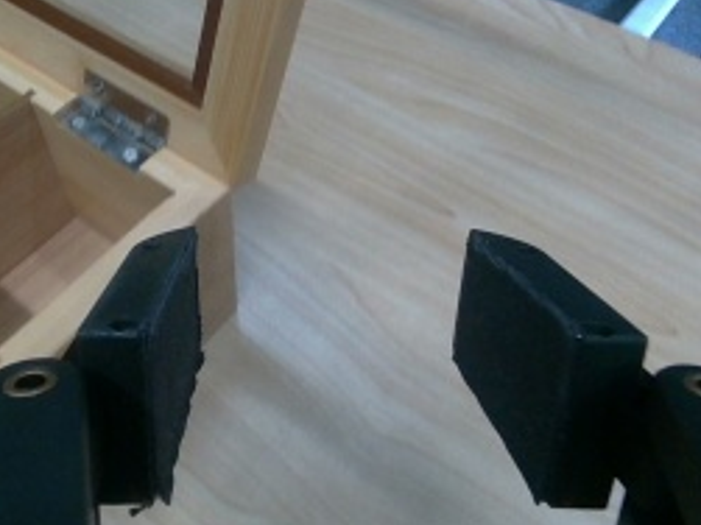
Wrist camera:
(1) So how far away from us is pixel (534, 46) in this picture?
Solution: approx. 35.8cm
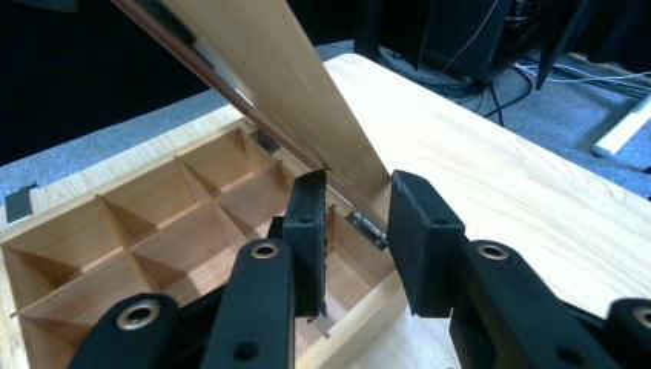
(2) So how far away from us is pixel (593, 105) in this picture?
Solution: approx. 148.4cm
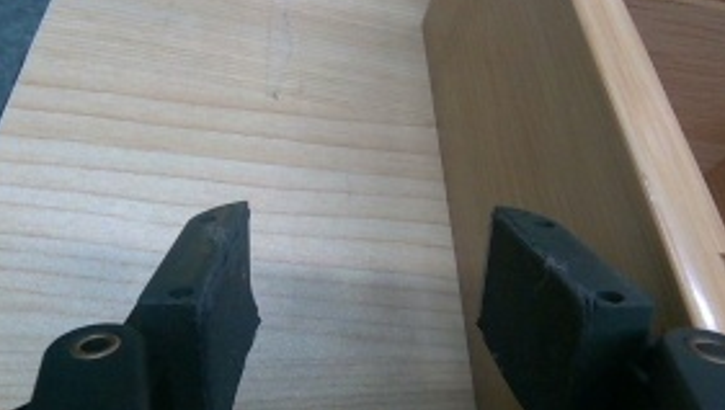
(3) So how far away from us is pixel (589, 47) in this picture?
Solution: approx. 11.5cm
